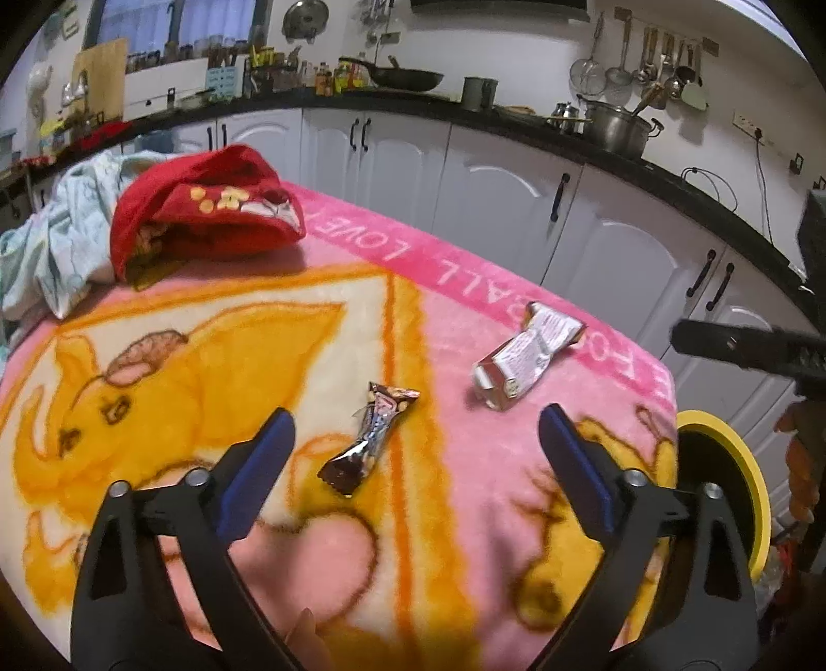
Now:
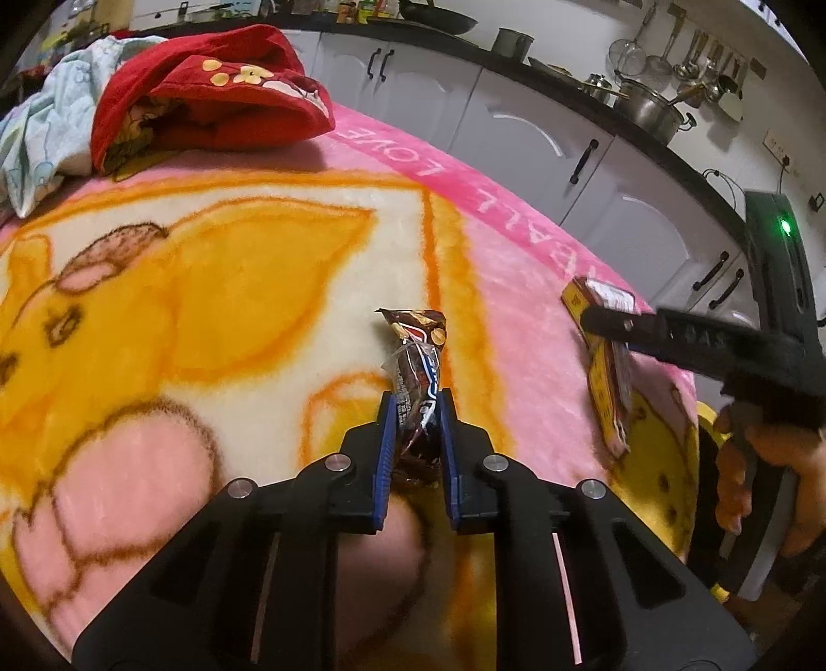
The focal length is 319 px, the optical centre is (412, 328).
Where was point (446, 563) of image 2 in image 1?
[389, 565]
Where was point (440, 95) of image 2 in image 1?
[419, 158]
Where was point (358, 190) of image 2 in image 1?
[331, 286]
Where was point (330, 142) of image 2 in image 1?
[309, 240]
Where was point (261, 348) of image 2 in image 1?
[260, 421]
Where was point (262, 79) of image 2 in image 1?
[239, 202]
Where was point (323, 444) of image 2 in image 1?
[302, 483]
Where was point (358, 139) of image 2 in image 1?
[334, 231]
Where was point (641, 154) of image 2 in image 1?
[610, 176]
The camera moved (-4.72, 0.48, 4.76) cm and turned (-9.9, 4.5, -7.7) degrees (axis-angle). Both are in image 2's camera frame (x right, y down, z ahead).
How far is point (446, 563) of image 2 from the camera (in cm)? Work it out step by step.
Same point in image 1: (389, 565)
Lens distortion: too large to triangulate
Depth ≈ 9.0 cm
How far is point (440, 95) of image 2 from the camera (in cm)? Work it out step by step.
Same point in image 1: (419, 158)
Lens distortion: too large to triangulate
Depth ≈ 74.6 cm
